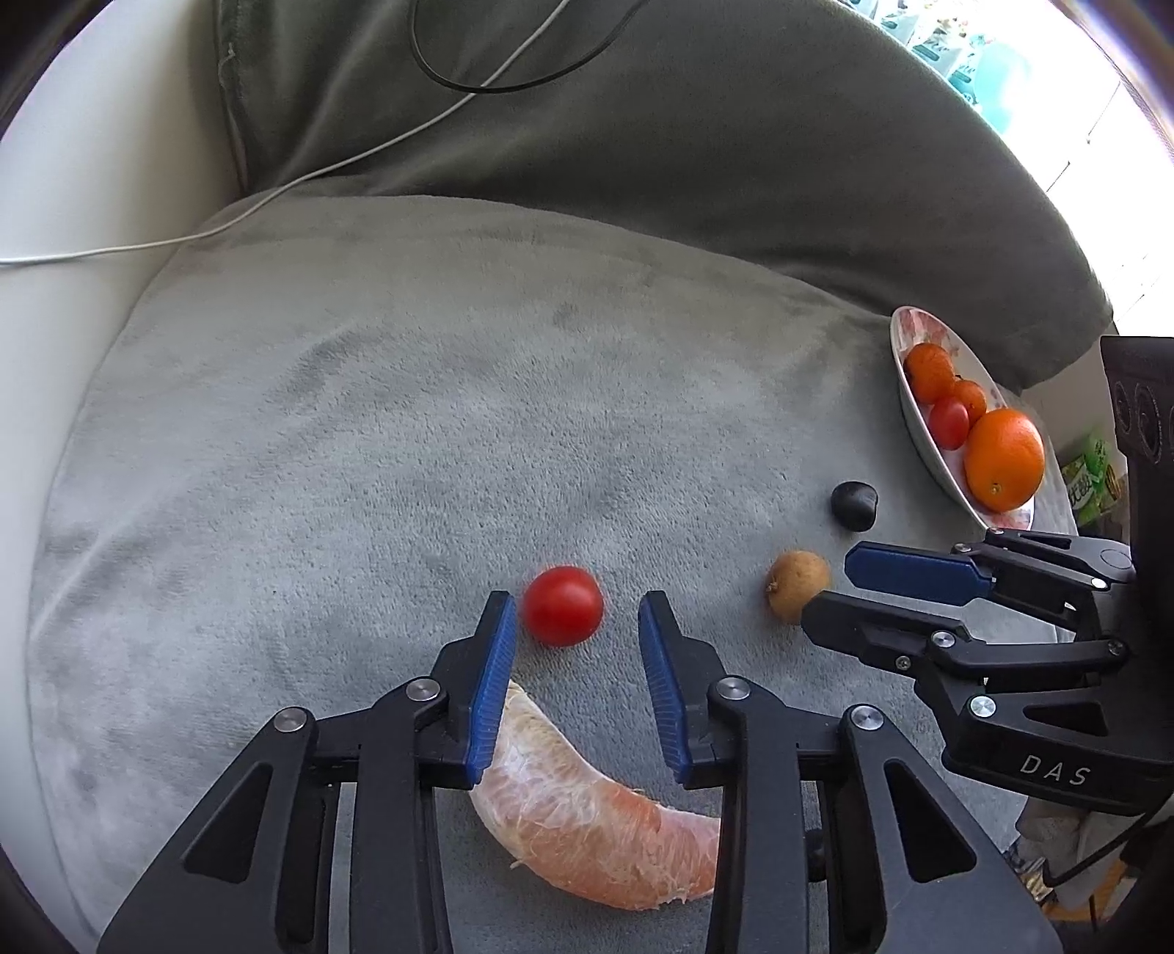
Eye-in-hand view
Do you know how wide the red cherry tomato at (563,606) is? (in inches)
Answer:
about 1.0 in
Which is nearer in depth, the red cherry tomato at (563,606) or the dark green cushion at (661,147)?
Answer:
the red cherry tomato
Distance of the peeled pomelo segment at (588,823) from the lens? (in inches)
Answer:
about 3.9 in
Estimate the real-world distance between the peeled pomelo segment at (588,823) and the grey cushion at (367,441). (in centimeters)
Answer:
about 14.3 cm
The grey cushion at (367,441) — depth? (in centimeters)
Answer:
about 14.9 cm
